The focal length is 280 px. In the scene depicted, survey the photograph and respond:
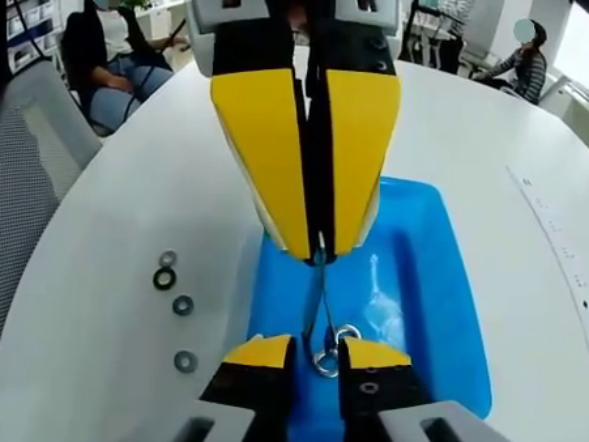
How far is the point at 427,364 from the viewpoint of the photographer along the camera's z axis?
0.15m

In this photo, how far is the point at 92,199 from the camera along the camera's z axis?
237 mm

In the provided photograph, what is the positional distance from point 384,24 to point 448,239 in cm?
14.2

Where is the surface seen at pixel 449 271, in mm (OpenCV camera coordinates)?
(98, 33, 154)

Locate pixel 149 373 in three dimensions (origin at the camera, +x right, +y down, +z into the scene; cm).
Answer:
(-9.7, 9.9, 14.3)

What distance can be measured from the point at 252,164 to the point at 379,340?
0.504 ft

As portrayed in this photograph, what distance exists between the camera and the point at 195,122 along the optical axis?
1.101 feet

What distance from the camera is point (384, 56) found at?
67 millimetres

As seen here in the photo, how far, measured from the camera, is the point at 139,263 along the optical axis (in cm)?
19.6

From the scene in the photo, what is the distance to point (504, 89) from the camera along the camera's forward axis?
1336 mm

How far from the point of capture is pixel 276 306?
18.1 centimetres

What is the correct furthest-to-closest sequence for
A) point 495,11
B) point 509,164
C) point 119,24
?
point 495,11
point 119,24
point 509,164

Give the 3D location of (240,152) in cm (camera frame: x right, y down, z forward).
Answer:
(-1.2, -1.6, 6.1)

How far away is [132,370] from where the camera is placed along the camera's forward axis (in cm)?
14.1

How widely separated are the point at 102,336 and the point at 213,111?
1.025 ft

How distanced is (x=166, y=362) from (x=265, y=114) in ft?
0.54

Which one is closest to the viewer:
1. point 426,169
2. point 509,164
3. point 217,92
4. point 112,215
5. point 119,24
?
point 217,92

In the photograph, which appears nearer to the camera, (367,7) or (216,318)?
(367,7)

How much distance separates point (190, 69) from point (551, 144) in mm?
830

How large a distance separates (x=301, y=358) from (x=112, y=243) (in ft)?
0.60

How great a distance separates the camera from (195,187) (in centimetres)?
25.4

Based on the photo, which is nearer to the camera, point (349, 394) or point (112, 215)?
point (349, 394)

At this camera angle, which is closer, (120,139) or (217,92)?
(217,92)
